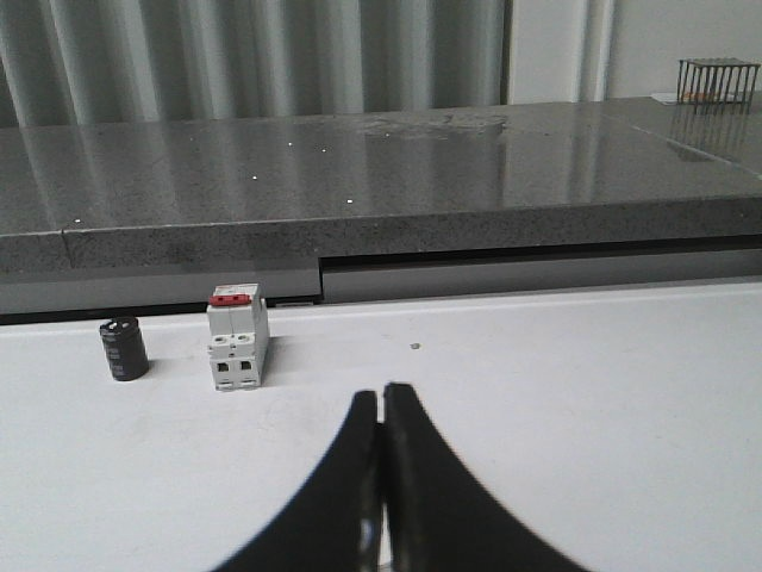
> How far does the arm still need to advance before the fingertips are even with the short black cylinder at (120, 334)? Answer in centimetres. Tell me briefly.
Roughly 32.6cm ahead of the tips.
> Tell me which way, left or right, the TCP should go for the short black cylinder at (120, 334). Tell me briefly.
From what I can see, left.
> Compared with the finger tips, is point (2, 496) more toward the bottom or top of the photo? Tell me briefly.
Point (2, 496) is closer to the bottom edge than the finger tips.
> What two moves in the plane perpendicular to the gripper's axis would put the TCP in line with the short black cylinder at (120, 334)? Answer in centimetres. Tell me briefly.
Move 21.1cm to the left and 14.1cm down.
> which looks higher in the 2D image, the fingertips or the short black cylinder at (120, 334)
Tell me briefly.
In the 2D image, the short black cylinder at (120, 334) appears higher than the fingertips.
